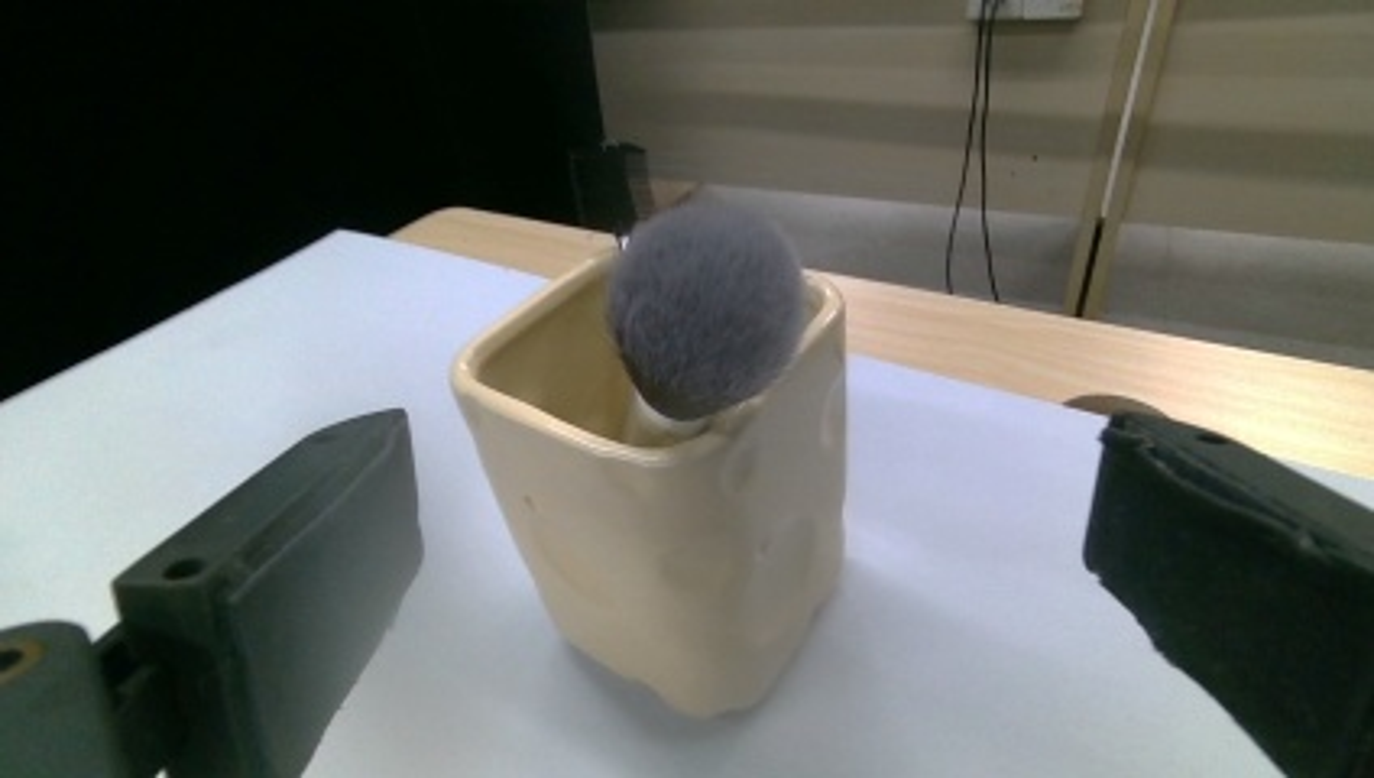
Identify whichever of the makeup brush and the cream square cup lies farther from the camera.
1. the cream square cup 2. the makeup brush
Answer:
1. the cream square cup
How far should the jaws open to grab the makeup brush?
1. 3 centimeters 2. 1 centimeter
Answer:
1. 3 centimeters
